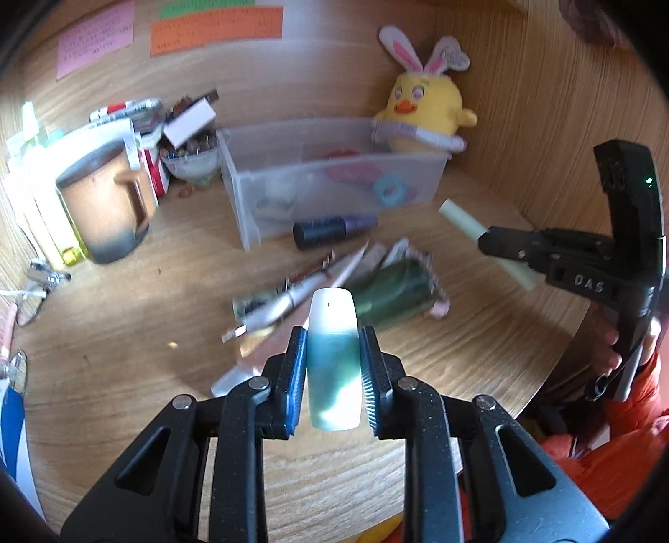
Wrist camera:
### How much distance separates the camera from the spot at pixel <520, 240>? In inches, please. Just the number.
6.0

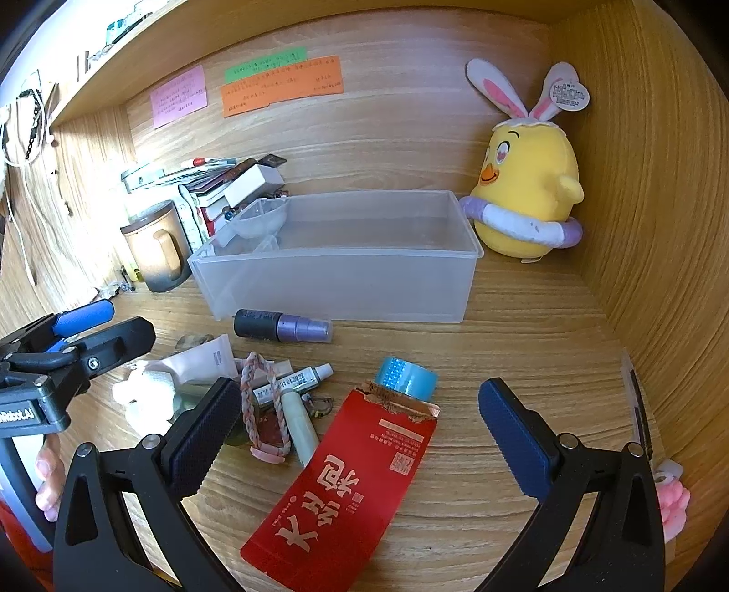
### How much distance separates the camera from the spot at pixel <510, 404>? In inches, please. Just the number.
3.2

